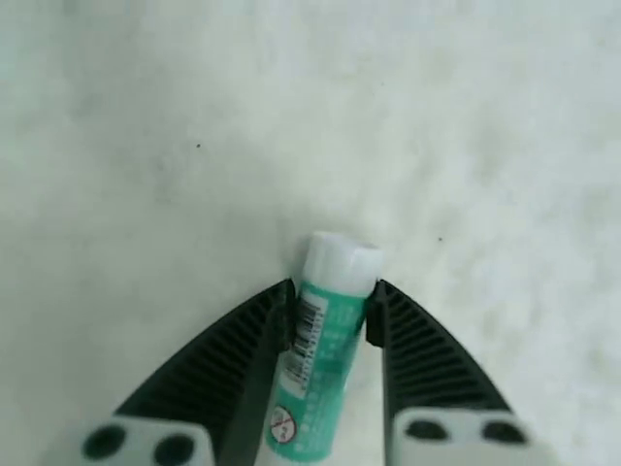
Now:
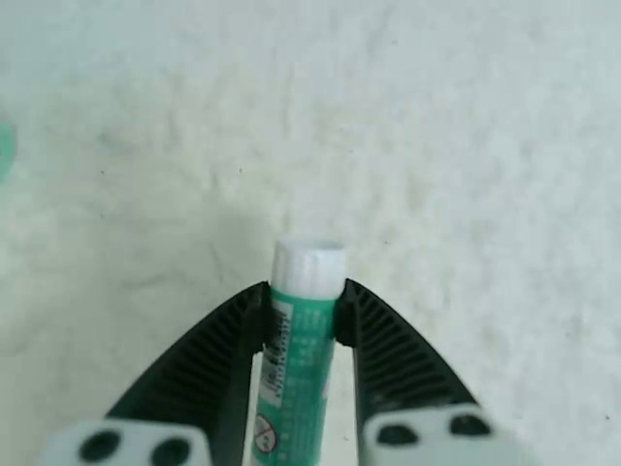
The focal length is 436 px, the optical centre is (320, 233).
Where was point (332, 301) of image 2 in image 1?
moved
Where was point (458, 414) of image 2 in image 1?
on the gripper
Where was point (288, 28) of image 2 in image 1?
out of view
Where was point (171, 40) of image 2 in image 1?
out of view
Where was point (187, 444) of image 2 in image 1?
on the gripper
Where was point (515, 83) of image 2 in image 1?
out of view
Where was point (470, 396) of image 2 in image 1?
on the gripper
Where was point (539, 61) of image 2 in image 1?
out of view
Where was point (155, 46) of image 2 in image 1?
out of view
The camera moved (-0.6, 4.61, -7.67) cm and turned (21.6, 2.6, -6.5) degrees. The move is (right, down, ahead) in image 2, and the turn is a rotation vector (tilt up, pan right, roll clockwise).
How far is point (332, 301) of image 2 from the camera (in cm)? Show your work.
Match in image 1: it moved, so can't triangulate
Estimated depth ~ 12.5 cm
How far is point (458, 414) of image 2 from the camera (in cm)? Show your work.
Match in image 1: it moves with the camera, so can't triangulate
Estimated depth ~ 8.0 cm
